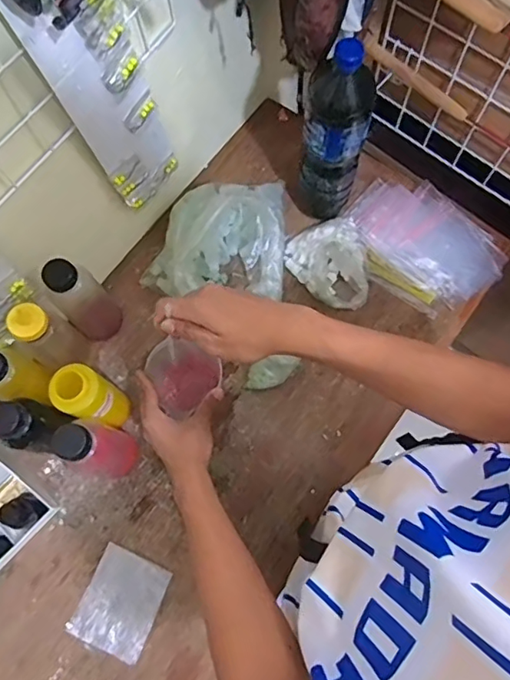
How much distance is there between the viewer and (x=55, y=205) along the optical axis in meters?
0.657

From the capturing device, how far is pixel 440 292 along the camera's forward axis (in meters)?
0.814

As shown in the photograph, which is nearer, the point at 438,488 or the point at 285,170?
the point at 438,488

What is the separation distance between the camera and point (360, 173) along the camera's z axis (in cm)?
90.0

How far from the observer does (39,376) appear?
27.41 inches

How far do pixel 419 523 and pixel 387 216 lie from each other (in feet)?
1.929

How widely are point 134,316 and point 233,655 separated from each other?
52.8 centimetres

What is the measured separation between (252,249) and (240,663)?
57.3 cm

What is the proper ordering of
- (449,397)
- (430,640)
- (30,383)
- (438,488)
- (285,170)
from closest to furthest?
1. (430,640)
2. (438,488)
3. (449,397)
4. (30,383)
5. (285,170)

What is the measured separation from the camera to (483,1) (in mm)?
587

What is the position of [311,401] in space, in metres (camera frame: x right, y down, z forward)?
(0.083, 0.090, 0.779)

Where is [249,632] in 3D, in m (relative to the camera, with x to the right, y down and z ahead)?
(-0.005, 0.239, 0.432)

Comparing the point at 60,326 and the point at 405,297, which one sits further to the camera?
the point at 405,297

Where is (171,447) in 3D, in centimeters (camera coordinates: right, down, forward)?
(-9.5, 12.4, 60.6)

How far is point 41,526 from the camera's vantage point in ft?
2.413

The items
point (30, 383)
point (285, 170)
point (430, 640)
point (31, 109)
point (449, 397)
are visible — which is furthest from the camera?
point (285, 170)

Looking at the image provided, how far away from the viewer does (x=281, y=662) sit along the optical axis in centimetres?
41.2

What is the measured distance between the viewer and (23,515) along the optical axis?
699 millimetres

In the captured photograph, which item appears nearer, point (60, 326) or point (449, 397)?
point (449, 397)

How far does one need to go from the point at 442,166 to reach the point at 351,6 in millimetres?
371

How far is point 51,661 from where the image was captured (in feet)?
2.254

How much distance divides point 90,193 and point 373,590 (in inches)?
22.86

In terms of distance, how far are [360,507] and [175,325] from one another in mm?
246
